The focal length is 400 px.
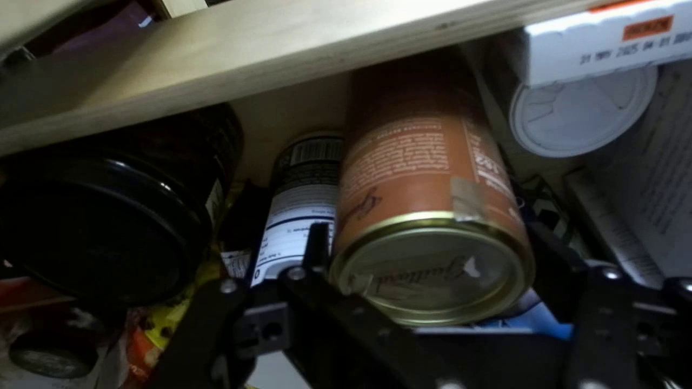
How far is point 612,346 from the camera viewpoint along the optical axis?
80 millimetres

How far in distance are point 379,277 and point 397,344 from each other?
73 millimetres

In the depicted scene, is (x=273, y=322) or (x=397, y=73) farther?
(x=397, y=73)

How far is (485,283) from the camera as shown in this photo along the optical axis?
0.498 ft

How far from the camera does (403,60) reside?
0.19 metres

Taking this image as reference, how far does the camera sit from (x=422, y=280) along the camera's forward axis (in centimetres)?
15.4

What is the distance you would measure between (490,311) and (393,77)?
10.9 centimetres

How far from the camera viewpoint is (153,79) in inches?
6.49

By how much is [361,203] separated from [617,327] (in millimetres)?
83

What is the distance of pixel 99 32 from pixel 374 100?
35.0cm

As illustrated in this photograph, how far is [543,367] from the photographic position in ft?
0.28

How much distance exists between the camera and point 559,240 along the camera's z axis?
14.0 centimetres

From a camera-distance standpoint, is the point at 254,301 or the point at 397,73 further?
the point at 397,73

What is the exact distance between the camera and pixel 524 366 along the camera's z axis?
84mm

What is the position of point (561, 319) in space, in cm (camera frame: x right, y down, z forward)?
(7.1, 4.1, 13.3)

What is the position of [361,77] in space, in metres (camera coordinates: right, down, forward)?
(0.006, -0.061, 0.202)

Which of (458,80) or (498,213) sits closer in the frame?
(498,213)

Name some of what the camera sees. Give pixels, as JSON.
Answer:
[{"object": "black lid", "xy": [103, 216]}, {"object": "white label", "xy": [297, 213]}]
